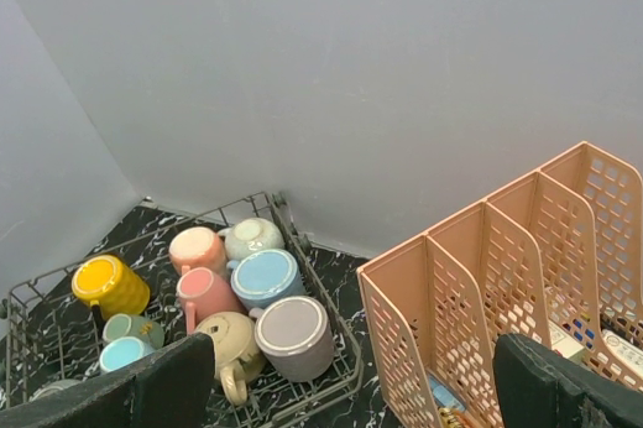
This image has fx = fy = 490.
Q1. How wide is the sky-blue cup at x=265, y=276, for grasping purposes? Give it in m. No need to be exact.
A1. Roughly 0.10 meters.

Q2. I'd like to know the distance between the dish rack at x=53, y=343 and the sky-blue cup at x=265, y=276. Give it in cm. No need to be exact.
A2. 40 centimeters or so.

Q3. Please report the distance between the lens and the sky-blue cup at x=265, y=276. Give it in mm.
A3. I'd estimate 729 millimeters.

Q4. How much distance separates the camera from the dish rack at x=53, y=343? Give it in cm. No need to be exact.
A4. It's roughly 81 centimeters from the lens.

